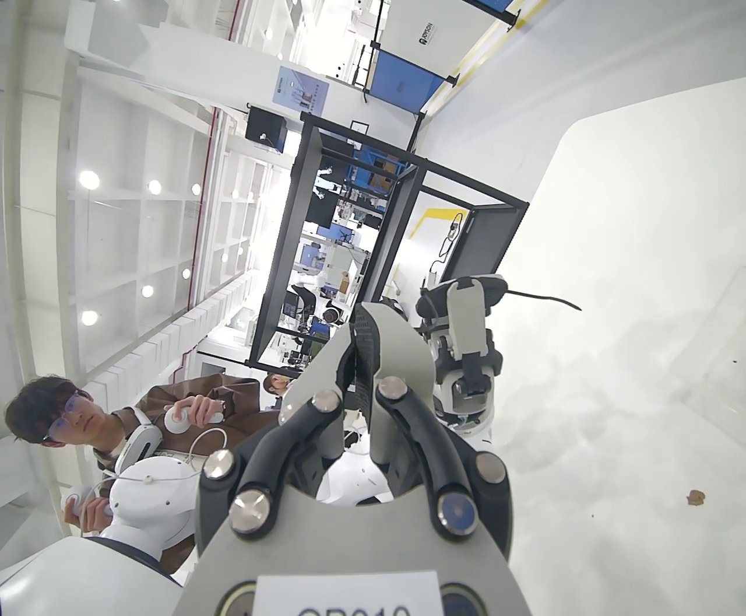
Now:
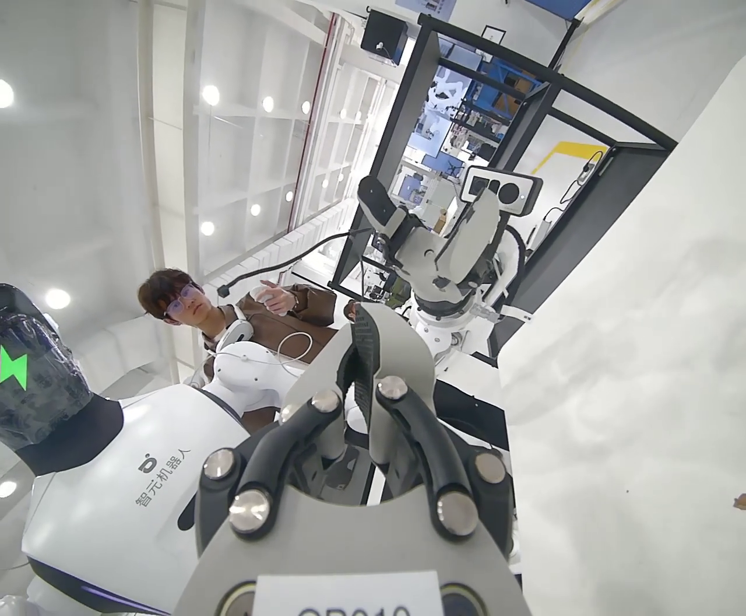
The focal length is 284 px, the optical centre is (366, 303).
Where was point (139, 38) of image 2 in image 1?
[4, 127]
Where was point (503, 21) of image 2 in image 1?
[365, 116]
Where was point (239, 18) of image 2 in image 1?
[118, 109]
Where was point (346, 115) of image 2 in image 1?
[238, 195]
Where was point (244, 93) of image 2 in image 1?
[127, 178]
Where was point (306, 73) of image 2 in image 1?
[194, 158]
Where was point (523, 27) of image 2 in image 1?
[381, 120]
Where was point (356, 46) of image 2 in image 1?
[240, 137]
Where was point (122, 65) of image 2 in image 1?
out of view
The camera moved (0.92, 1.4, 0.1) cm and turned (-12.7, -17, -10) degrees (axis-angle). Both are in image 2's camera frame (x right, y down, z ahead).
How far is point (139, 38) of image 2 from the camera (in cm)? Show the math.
Match in image 1: (4, 127)
Lens distortion: too large to triangulate
Depth by eye ≈ 215.8 cm
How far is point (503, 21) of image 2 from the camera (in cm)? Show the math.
Match in image 1: (365, 116)
Lens distortion: too large to triangulate
Depth by eye ≈ 249.9 cm
